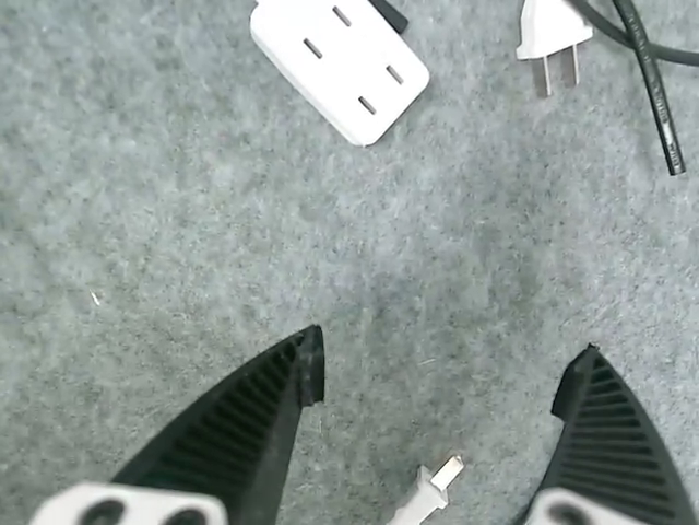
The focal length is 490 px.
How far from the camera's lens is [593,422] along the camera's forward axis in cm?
9.6

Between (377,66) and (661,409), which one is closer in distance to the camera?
(377,66)

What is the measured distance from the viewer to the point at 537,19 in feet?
0.598

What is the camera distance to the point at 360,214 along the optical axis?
0.187 meters

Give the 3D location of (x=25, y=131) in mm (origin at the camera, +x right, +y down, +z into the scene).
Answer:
(-93, -37, 145)

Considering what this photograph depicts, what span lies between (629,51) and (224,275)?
18.7 centimetres

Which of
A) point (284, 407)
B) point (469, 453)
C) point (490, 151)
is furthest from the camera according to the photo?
point (469, 453)

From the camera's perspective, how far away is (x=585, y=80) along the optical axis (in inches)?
7.97

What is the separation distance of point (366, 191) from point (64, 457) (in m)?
0.143

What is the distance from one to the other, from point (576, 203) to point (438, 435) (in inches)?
4.74

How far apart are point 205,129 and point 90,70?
0.118 ft

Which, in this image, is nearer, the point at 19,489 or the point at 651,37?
the point at 19,489

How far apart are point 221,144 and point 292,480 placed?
0.139 metres

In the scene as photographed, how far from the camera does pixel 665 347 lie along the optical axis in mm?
261

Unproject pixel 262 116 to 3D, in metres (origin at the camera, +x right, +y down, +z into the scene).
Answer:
(-0.027, -0.047, 0.166)

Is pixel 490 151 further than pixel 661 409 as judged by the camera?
No

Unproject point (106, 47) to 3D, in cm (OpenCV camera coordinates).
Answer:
(-7.0, -6.2, 14.6)

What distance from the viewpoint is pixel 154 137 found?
0.515 feet

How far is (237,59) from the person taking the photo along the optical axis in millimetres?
159

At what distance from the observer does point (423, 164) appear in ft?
0.624

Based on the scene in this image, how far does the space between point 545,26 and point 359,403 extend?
16.3 centimetres

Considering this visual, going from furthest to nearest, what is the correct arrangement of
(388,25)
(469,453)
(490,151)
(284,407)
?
(469,453) → (490,151) → (388,25) → (284,407)

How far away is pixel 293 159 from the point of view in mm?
173
